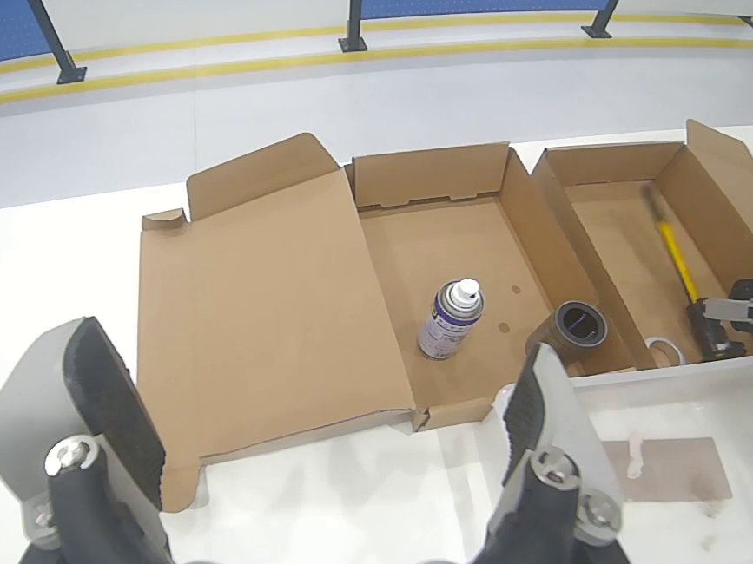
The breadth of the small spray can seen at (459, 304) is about 1.6 in.
